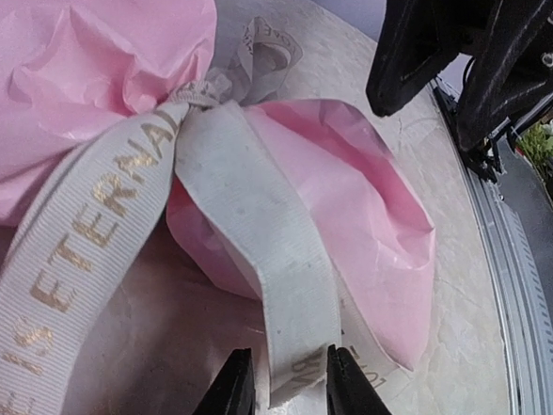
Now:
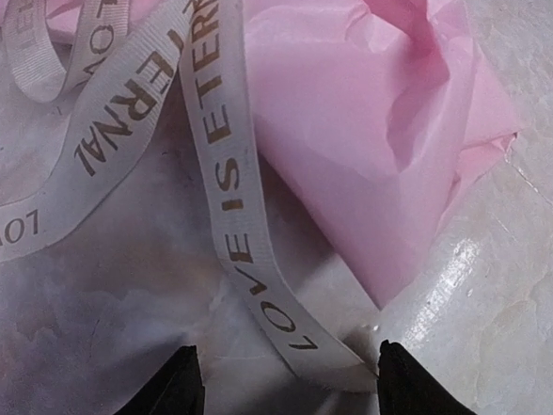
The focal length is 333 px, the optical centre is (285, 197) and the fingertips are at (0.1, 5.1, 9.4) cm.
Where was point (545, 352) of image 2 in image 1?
[462, 368]
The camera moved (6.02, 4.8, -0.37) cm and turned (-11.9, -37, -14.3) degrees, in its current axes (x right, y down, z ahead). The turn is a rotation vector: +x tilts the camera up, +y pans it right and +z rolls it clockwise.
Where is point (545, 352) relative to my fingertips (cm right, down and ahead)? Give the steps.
Same point in image 1: (462, 368)
Lens distortion: too large to triangulate
Depth by eye ≈ 10.2 cm
Right of the camera ≈ 11.2 cm
Down from the camera ≈ 6.7 cm
Offset = (right, down, depth) − fingertips = (11.2, 6.7, 10.2) − (0.1, 5.1, 9.4) = (11.1, 1.6, 0.8) cm
Between the fingers? no
